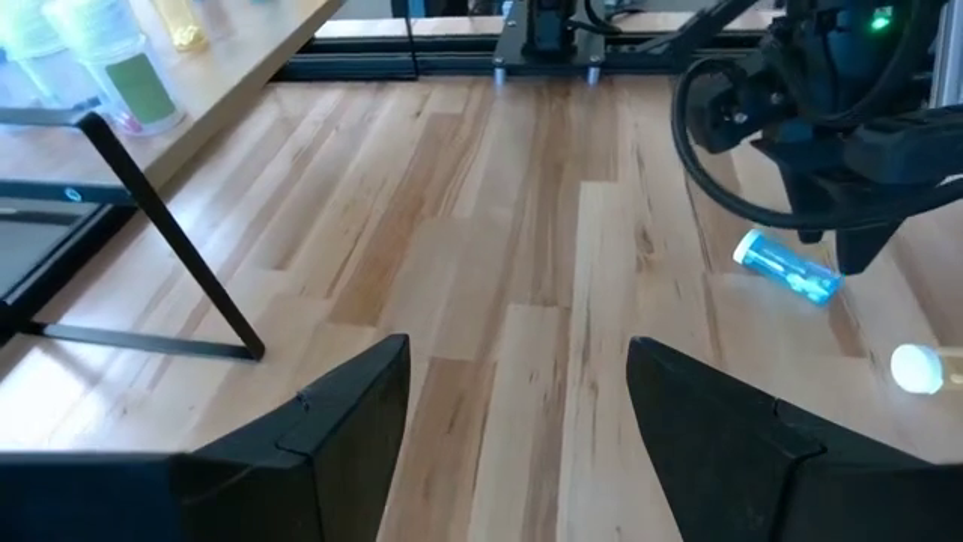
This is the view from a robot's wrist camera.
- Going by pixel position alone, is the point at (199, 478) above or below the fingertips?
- below
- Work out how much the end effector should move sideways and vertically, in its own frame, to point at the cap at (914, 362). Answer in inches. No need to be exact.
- right by 9 in, down by 3 in
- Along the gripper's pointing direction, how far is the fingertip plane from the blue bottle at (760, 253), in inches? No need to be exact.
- 9 in
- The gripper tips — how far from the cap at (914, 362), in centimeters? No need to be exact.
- 27 cm
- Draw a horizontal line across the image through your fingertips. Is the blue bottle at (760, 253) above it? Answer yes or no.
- yes
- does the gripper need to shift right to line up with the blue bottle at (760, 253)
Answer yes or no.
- yes
